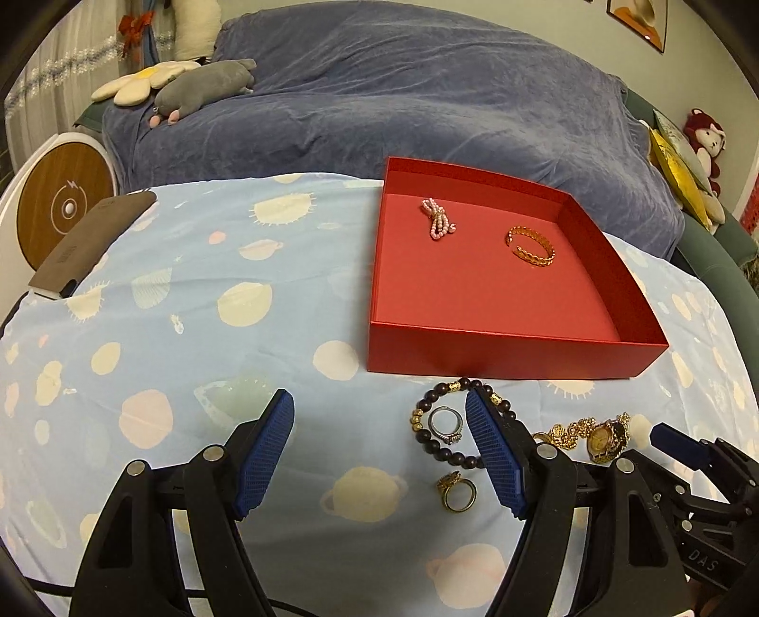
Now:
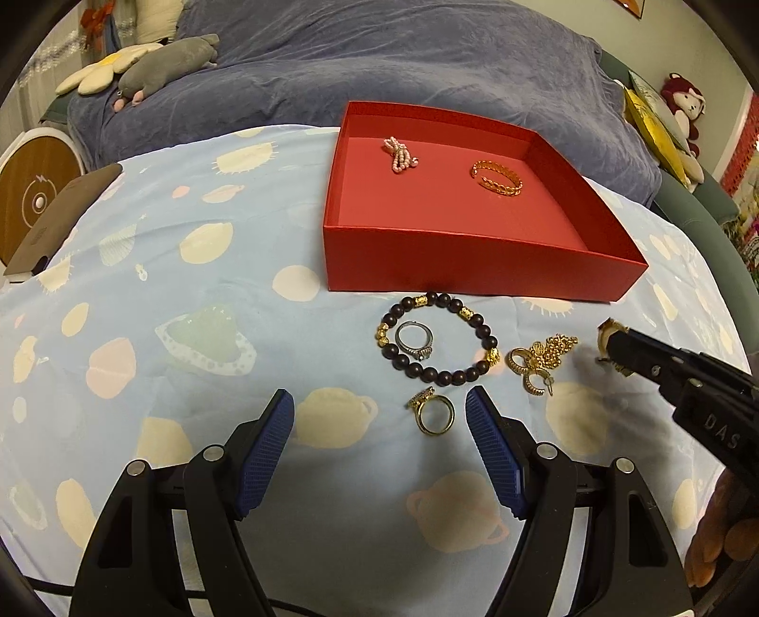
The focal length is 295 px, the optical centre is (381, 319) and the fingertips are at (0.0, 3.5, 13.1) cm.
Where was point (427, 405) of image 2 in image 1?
[453, 487]
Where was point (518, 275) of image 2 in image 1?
[545, 362]
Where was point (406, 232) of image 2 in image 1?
[446, 331]
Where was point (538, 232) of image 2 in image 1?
[568, 311]
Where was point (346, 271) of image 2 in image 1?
[386, 357]
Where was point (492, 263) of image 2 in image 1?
[524, 355]
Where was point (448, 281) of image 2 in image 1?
[481, 365]
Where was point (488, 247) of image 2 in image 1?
[520, 341]
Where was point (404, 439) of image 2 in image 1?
[428, 515]
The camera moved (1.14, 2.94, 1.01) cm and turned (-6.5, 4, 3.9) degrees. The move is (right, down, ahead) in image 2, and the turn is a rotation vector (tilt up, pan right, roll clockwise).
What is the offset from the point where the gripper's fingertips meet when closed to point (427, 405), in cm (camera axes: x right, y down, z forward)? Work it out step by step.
In image 1: (453, 487)
Lens distortion: too large to triangulate
Estimated depth ≈ 14.2 cm
Right of the camera ≈ 2.3 cm
Down from the camera ≈ 4.3 cm
From the fingertips = (right, down, depth) - fingertips = (2.3, 4.3, 14.2) - (0.0, 3.5, 13.1) = (2.3, 0.8, 1.1) cm
Between the fingers? maybe
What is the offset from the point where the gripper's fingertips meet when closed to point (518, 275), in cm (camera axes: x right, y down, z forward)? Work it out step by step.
In image 1: (545, 362)
Lens distortion: too large to triangulate
Estimated depth ≈ 16.9 cm
Right of the camera ≈ 8.6 cm
Down from the camera ≈ -2.7 cm
From the fingertips = (right, down, depth) - fingertips = (8.6, -2.7, 16.9) - (0.0, 3.5, 13.1) = (8.6, -6.2, 3.8) cm
Between the fingers? no
